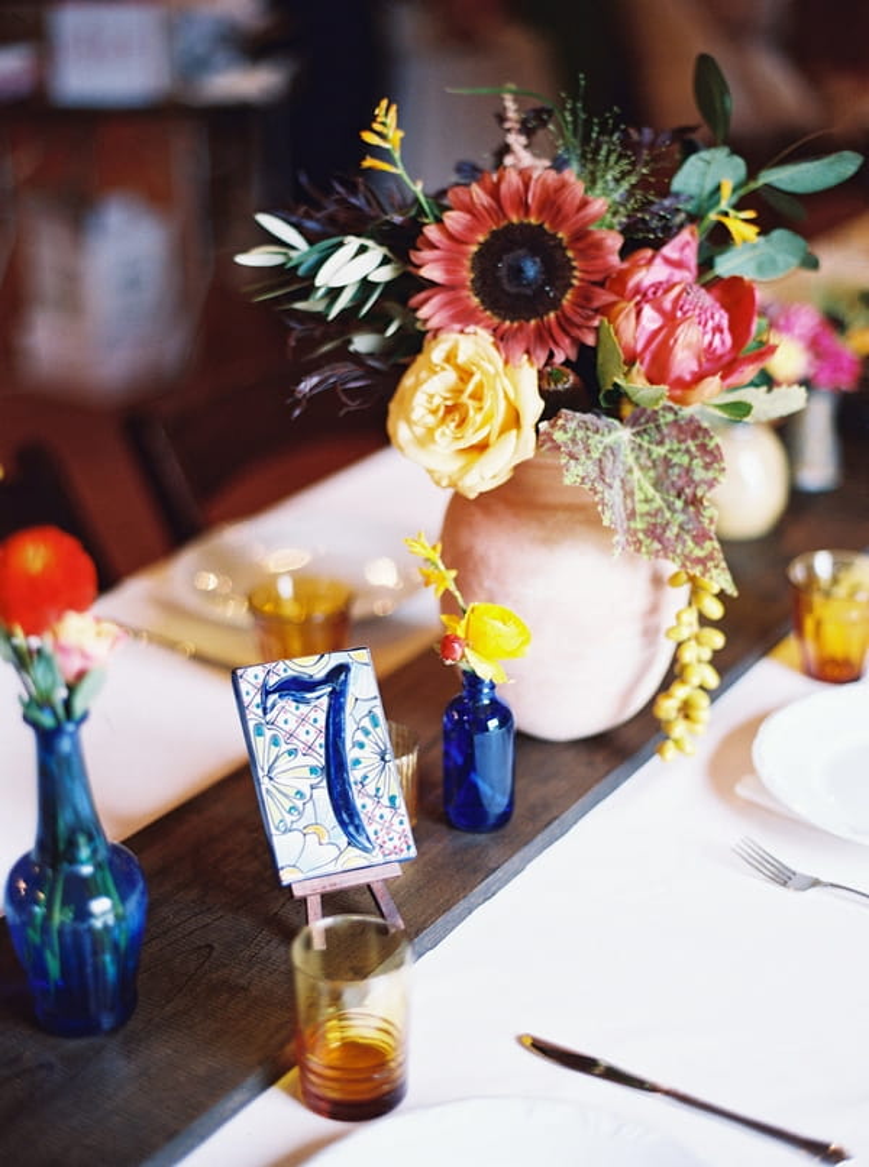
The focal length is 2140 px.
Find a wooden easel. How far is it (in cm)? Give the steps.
Position in the image: (351, 881)
Edges: (293, 892), (387, 889)
Apparent size = √((387 - 293)² + (892 - 889)²) = 94 px
True size ≈ 5.8 cm
Distance = focal length · true size / apparent size = 2140 · 5.8 / 94 = 132.0 cm
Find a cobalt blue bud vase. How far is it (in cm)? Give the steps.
Position in the image: (478, 757)
Edges: (475, 673), (478, 830)
Apparent size = √((478 - 475)² + (830 - 673)²) = 157 px
True size ≈ 10.1 cm
Distance = focal length · true size / apparent size = 2140 · 10.1 / 157 = 137.7 cm
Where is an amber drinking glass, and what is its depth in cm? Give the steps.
Position in the image: (352, 1015)
Edges: (351, 915), (352, 1119)
Apparent size = √((352 - 351)² + (1119 - 915)²) = 204 px
True size ≈ 11.2 cm
Distance = focal length · true size / apparent size = 2140 · 11.2 / 204 = 117.5 cm
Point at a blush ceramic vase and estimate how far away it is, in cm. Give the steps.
Position in the image: (564, 601)
Edges: (503, 485), (624, 720)
Apparent size = √((624 - 503)² + (720 - 485)²) = 264 px
True size ≈ 17.8 cm
Distance = focal length · true size / apparent size = 2140 · 17.8 / 264 = 144.3 cm
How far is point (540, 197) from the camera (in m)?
1.336
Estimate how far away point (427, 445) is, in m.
1.355
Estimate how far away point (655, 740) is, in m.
1.524
